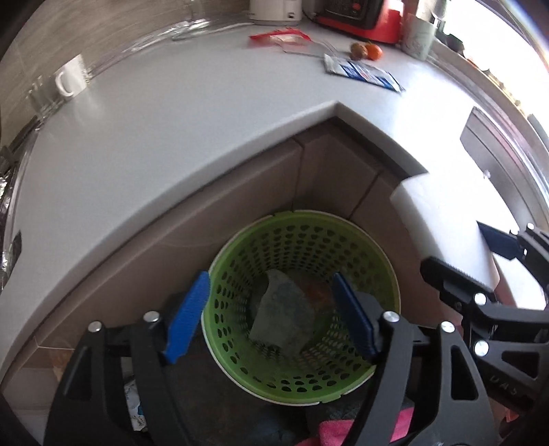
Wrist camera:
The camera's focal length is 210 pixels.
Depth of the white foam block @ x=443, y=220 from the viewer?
Around 10 cm.

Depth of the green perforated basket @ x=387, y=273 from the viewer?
Around 26 cm.

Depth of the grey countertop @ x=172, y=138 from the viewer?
Around 15 cm.

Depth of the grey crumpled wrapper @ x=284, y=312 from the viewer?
Around 40 cm.

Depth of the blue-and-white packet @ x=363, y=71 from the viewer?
Around 22 cm.

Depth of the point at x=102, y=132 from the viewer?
Around 17 cm.

